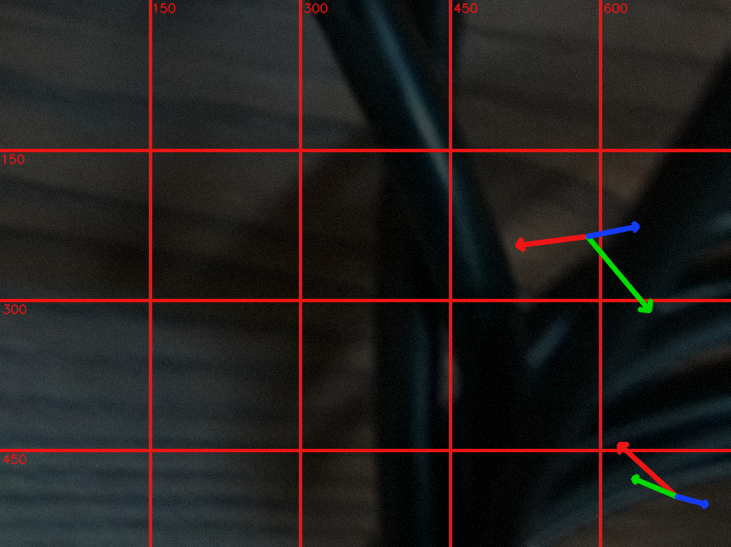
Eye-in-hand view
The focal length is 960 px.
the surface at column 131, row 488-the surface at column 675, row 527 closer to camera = surface at column 131, row 488
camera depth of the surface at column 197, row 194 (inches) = 4
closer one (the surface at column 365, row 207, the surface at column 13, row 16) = surface at column 13, row 16
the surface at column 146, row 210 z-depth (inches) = 4
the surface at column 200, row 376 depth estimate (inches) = 4
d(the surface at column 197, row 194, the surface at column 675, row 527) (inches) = 4
